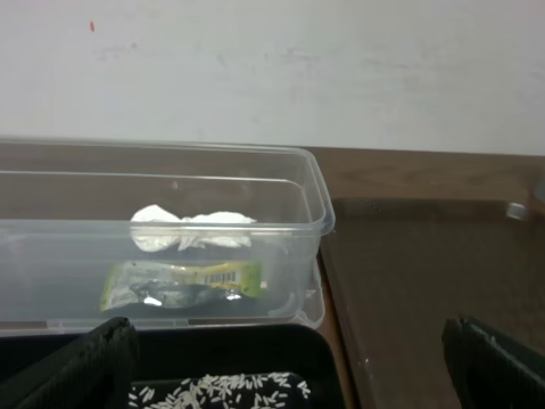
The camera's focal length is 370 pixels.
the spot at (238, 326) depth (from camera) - 24.7 cm
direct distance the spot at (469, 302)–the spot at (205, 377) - 23.7 cm
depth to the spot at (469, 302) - 32.5 cm
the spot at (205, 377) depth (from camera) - 25.5 cm
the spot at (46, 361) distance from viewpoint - 6.9 cm
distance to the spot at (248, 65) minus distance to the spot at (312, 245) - 28.7 cm
